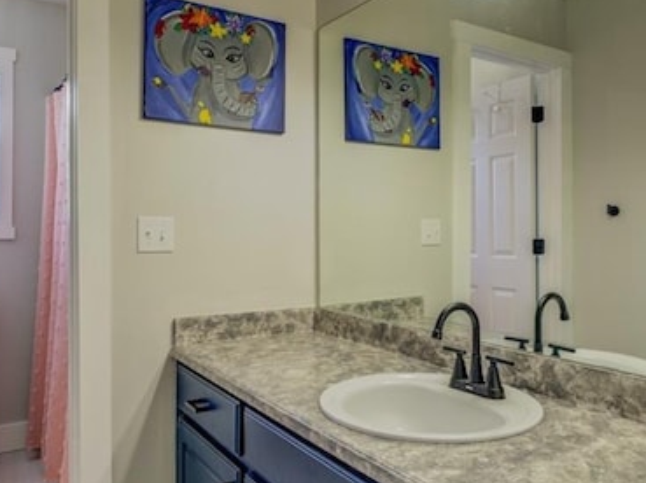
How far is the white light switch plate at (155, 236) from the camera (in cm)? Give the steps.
Edge pixels: (136, 234), (175, 234)
Physical span ≈ 12.0 cm
Span in pixels = 175 − 136 = 39 px
Focal length ≈ 570 px
Distance = focal length × physical span / span in pixels = 570 × 12.0 / 39 = 175.4 cm
